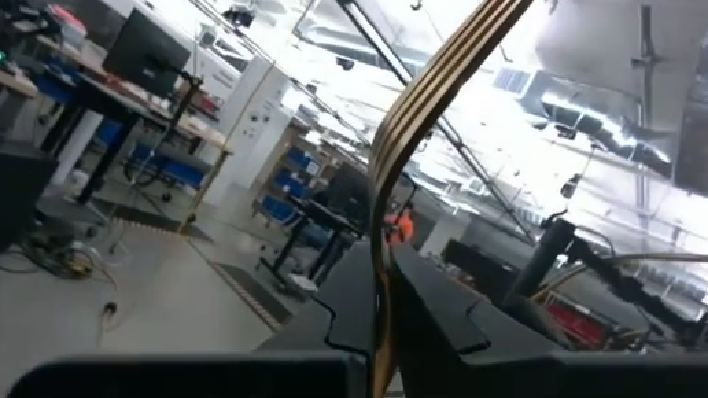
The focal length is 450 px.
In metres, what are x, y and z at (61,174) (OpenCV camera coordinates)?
(-2.135, -0.175, 3.147)

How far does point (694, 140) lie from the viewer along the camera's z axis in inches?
112.88

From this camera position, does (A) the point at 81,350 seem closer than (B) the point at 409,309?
No

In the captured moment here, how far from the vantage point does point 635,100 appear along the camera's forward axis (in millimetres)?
3493

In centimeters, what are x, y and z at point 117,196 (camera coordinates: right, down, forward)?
(-196.3, -1.7, 361.1)

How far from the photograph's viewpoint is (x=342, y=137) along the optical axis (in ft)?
18.344

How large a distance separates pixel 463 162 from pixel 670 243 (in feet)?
7.164

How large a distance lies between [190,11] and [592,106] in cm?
425.2

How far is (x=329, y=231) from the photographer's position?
4.928 metres

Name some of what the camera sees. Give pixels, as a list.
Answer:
- gold fork [449, 70]

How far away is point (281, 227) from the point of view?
579.3 cm

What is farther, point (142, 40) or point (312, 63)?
point (312, 63)

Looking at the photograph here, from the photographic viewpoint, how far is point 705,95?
8.090ft

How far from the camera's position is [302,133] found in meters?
5.698

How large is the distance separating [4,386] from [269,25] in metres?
4.739

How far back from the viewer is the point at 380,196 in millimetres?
84

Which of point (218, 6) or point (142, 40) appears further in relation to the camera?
point (218, 6)

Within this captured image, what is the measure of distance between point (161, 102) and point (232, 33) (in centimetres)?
224.4
